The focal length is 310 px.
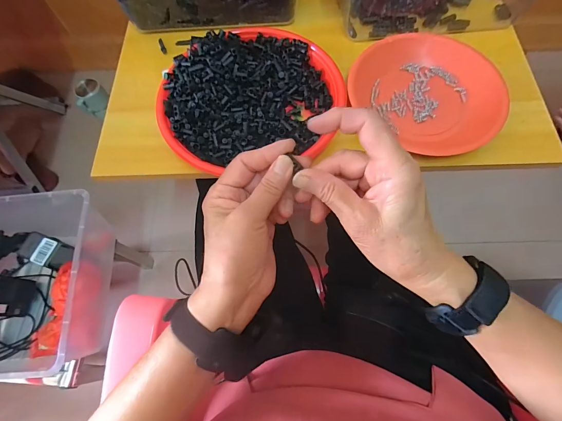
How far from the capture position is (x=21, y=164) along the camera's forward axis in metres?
0.88

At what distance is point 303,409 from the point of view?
0.844ft

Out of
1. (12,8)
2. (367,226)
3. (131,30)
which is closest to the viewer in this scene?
(367,226)

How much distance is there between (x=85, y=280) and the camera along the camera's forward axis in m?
0.55

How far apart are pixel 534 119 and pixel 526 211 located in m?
0.64

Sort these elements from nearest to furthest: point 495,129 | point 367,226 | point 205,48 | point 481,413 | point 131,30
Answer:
1. point 367,226
2. point 481,413
3. point 495,129
4. point 205,48
5. point 131,30

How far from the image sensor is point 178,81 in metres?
0.41

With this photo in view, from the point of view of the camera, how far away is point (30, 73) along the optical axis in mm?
1148

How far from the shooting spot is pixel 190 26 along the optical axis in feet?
1.61

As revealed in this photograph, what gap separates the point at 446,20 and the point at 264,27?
278 mm

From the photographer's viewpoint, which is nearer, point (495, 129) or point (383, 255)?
point (383, 255)

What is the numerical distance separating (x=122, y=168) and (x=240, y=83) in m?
0.20

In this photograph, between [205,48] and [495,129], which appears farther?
[205,48]

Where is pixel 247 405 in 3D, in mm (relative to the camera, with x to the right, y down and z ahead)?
(-31, 180, 288)

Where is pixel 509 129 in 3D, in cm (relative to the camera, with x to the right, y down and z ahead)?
(29.7, -10.6, 40.5)

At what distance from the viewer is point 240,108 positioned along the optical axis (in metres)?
0.41

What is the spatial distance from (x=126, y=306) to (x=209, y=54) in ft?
1.11

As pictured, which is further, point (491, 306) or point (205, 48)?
point (205, 48)

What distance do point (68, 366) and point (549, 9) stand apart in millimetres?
1722

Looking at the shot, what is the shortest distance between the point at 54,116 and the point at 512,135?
1.31 metres

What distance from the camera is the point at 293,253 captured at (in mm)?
515

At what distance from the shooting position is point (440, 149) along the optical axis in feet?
1.26

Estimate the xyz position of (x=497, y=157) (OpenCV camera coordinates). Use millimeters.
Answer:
(276, -68, 398)
